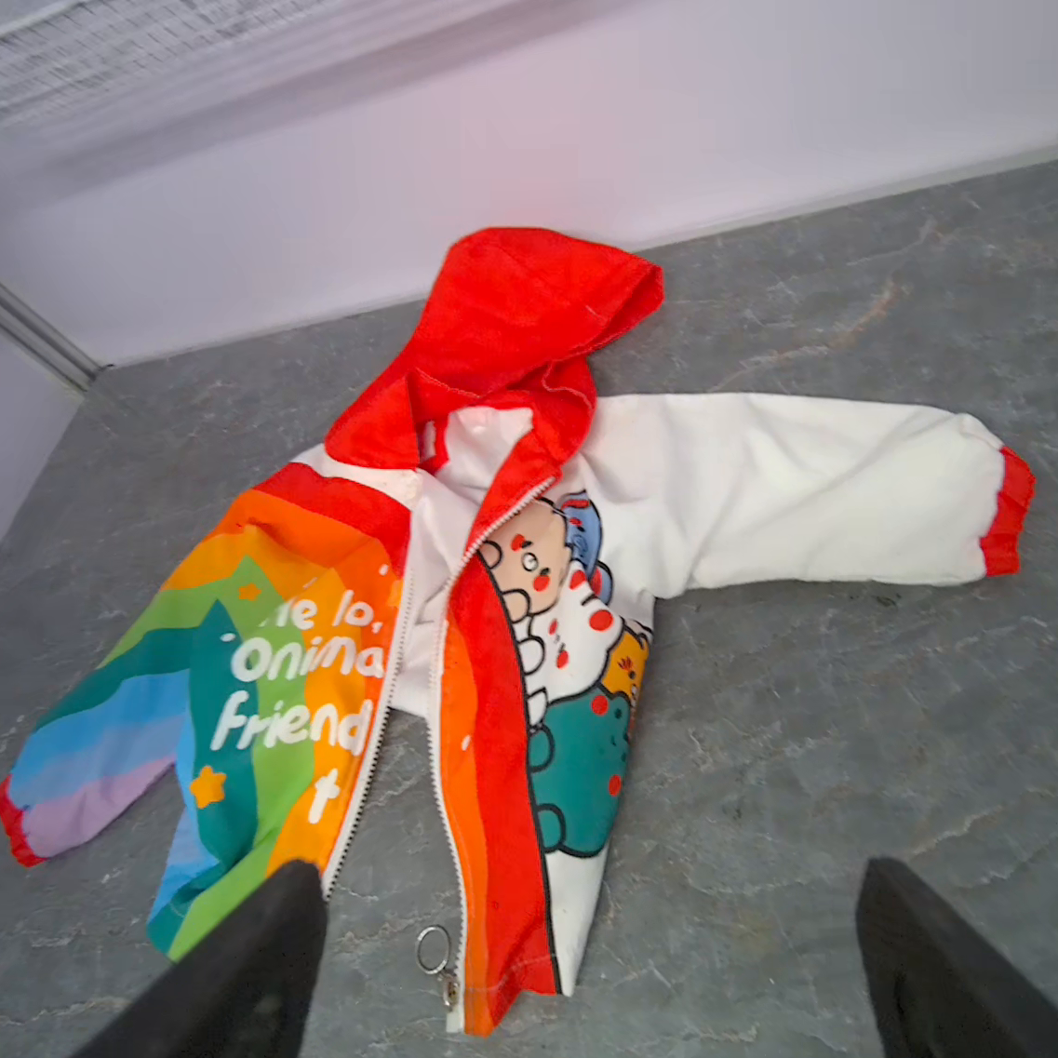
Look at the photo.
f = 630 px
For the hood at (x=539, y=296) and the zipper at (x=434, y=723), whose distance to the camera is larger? the hood
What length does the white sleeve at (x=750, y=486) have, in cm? 24.7 cm
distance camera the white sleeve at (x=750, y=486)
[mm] 406 mm
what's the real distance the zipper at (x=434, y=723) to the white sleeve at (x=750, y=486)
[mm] 242 mm
